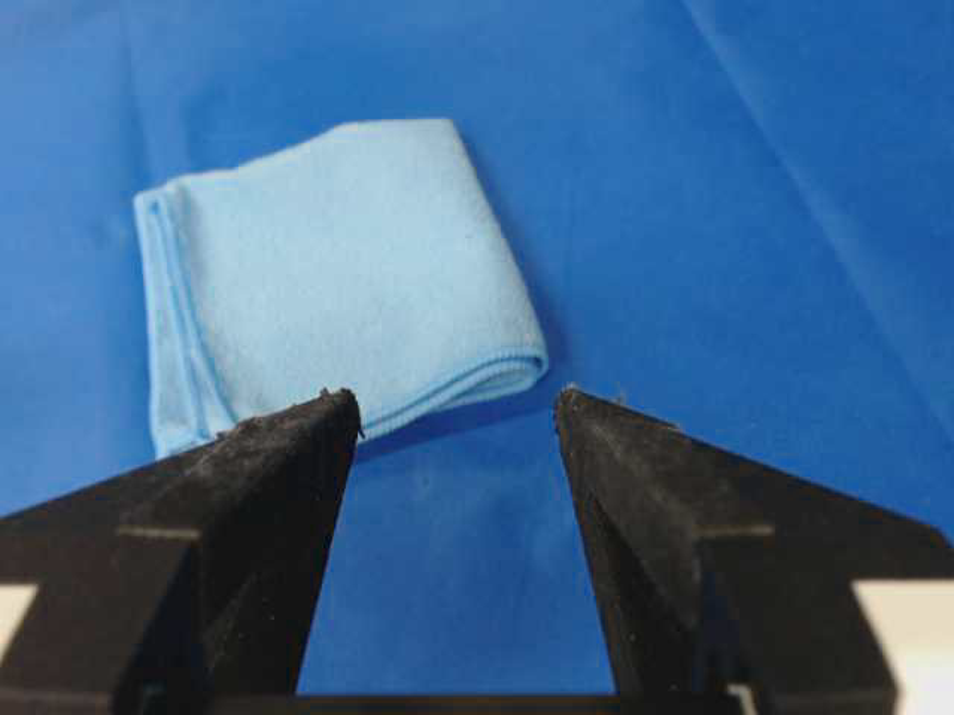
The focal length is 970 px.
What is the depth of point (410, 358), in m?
0.372
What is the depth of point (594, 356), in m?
0.386
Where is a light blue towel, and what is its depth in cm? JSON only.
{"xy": [336, 261], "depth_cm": 40.3}
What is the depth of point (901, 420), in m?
0.358
